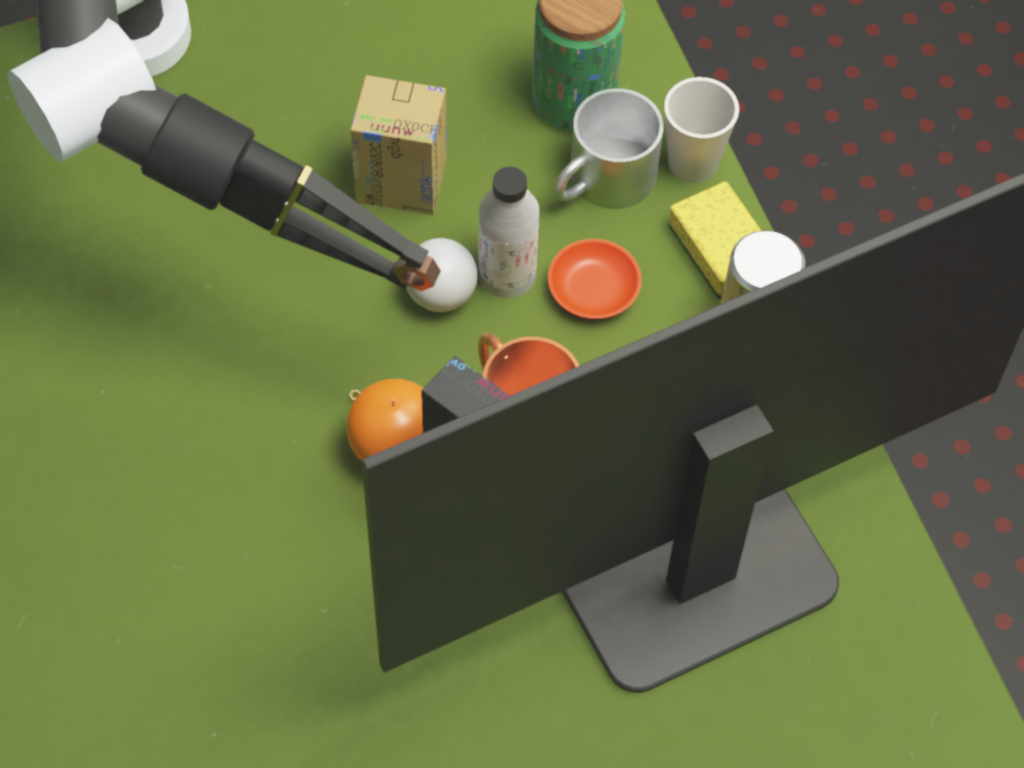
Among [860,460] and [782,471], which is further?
[860,460]

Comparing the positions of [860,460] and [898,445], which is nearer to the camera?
[860,460]

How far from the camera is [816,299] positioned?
1.588 m

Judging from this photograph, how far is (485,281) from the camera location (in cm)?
205.3

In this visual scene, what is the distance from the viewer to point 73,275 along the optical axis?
2064mm

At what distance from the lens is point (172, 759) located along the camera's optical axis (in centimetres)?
183.8

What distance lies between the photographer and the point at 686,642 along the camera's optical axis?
1.886m

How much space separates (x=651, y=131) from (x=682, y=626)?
19.32 inches

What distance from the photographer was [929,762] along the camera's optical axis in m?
1.849

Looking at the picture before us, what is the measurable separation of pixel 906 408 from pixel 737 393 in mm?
250

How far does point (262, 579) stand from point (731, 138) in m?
1.299

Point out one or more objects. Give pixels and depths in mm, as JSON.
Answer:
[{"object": "sponge", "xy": [711, 231], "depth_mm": 2060}, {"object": "ball", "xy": [451, 277], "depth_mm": 2001}]

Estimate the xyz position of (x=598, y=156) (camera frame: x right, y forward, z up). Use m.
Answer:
(0.079, 2.046, 0.208)

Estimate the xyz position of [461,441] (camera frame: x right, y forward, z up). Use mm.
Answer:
(-34, 1506, -39)

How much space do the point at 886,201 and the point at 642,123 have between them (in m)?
0.928

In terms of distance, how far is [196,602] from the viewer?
190.7 cm

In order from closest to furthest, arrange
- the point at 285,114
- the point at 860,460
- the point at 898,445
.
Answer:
the point at 860,460 → the point at 285,114 → the point at 898,445

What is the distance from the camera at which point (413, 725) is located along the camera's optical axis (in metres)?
1.856
